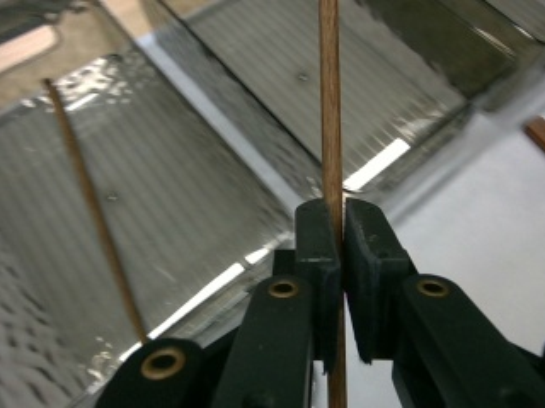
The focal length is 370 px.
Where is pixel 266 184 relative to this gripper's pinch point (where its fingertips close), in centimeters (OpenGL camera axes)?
(-2.3, 2.3, -17.3)

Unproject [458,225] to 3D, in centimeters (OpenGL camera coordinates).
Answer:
(13.9, -1.6, -26.3)

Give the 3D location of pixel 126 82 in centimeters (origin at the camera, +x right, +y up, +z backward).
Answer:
(-12.5, 10.6, -33.1)

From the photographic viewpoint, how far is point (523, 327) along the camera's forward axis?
0.23 meters

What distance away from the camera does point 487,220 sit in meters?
0.26

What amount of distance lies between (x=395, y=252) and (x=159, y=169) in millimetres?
251

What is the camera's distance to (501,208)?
0.27m

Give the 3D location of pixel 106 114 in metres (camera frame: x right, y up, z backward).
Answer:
(-0.137, 0.074, -0.319)

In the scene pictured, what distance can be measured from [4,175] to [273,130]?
0.724 ft

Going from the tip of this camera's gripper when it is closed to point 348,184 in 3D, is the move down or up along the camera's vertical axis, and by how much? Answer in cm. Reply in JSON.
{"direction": "up", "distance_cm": 2.3}

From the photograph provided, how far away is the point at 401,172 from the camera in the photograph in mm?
260

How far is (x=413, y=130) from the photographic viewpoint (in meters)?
0.30

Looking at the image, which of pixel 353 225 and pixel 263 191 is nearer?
pixel 353 225

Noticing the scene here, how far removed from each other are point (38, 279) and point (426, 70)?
1.105ft

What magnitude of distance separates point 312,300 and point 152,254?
22.1 centimetres

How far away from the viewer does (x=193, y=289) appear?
0.26 meters

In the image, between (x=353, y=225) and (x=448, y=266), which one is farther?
(x=448, y=266)

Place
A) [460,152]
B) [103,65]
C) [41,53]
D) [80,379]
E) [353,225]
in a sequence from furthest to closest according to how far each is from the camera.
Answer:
[103,65]
[41,53]
[460,152]
[80,379]
[353,225]

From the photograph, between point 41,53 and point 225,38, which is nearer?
point 41,53

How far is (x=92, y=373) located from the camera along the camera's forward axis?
0.24 metres

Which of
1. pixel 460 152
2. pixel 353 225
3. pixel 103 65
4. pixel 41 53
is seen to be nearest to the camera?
pixel 353 225

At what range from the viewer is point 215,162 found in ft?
0.97

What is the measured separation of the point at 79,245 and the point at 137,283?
0.174 ft

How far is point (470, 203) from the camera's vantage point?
0.884 ft

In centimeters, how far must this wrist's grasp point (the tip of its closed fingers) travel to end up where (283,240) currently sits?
15.4

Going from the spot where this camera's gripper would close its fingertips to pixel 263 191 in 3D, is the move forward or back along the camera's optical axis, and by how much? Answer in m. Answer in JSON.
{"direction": "forward", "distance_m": 0.170}

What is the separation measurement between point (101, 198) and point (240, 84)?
5.58 inches
